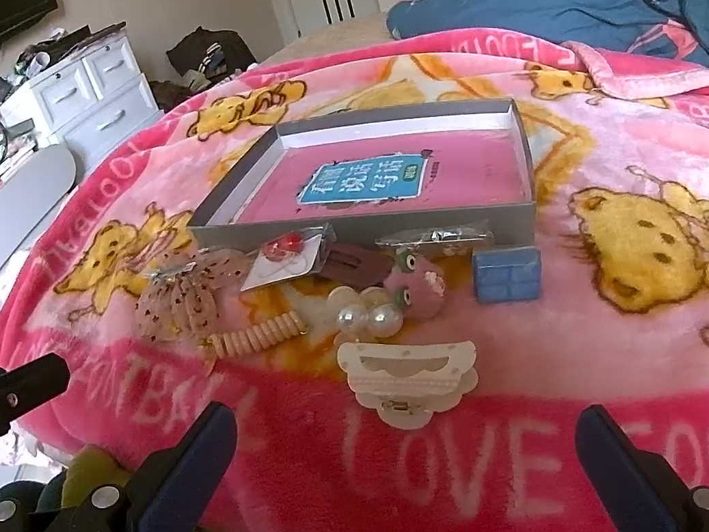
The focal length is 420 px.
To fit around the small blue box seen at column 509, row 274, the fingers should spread 4.4 centimeters.
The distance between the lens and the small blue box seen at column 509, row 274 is 25.8 centimeters.
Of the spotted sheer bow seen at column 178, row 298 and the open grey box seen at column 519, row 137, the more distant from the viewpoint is the open grey box.
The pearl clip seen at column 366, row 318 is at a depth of 25.3 centimeters.
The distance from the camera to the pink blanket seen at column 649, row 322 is 23.3 centimeters.
